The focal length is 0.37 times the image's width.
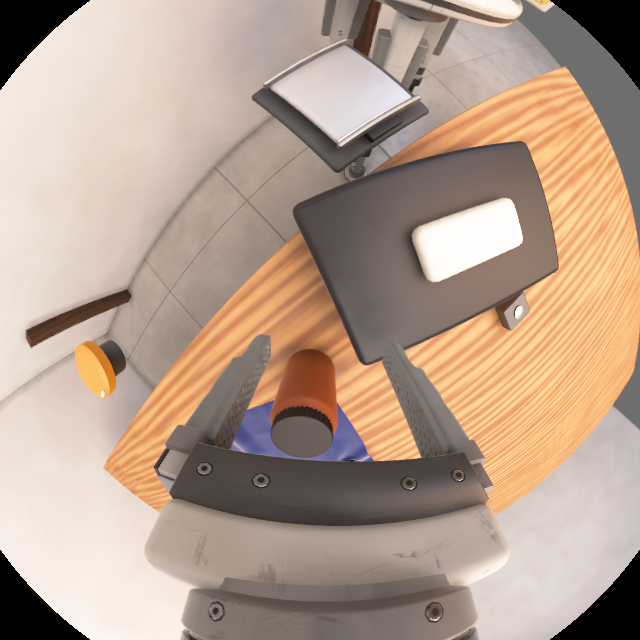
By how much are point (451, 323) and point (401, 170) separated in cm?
13.5

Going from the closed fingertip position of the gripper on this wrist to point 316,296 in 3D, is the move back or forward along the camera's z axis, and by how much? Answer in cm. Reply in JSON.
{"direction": "forward", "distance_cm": 11.8}

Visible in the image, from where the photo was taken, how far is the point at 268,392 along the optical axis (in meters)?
0.331

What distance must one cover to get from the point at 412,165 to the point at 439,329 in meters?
0.139

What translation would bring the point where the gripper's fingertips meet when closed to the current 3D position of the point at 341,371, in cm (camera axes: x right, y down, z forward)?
(2.4, 4.9, 15.0)

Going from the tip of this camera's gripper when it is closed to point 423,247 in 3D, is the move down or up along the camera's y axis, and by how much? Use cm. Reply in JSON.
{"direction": "up", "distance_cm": 7.3}

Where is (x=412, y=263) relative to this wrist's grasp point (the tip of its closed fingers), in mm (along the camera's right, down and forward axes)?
(67, -65, 6)

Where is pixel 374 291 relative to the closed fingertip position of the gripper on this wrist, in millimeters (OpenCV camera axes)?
(37, -43, 14)

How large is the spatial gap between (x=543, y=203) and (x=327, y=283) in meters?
0.244

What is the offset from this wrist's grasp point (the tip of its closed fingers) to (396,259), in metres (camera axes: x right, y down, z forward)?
(0.053, -0.068, 0.005)

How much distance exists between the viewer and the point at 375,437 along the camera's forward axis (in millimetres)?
356

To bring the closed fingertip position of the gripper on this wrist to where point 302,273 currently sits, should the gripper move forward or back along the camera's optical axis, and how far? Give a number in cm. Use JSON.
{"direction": "forward", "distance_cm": 11.0}

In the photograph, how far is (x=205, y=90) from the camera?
0.412 meters

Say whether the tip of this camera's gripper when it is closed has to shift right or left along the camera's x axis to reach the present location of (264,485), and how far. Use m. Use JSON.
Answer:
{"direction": "left", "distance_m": 0.019}

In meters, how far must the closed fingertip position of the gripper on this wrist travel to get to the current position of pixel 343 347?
0.141

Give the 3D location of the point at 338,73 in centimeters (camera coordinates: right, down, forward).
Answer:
(2.1, -28.1, 16.5)

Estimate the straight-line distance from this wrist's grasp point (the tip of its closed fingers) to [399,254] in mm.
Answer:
91

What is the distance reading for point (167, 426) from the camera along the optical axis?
370 millimetres

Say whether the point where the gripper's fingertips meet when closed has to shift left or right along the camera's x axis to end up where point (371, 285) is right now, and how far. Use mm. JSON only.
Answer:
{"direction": "right", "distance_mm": 34}

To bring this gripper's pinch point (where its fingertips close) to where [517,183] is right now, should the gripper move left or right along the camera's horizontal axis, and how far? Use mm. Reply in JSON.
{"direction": "right", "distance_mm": 181}
